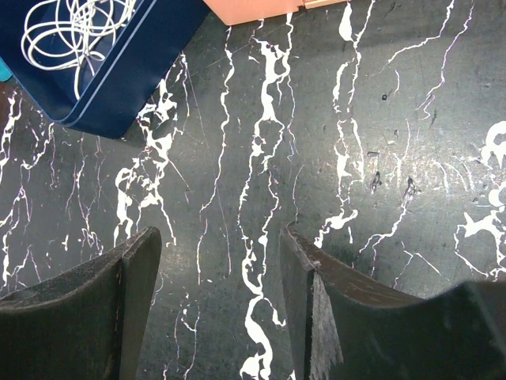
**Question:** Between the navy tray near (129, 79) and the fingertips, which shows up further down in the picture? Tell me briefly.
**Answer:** The fingertips are further down in the picture.

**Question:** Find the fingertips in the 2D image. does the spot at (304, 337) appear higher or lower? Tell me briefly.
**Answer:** The spot at (304, 337) is lower in the 2D image.

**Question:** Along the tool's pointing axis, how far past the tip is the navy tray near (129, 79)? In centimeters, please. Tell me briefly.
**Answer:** Around 17 cm to go.

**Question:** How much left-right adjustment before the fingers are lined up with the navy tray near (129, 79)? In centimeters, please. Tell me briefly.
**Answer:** 8 cm to the left, approximately.

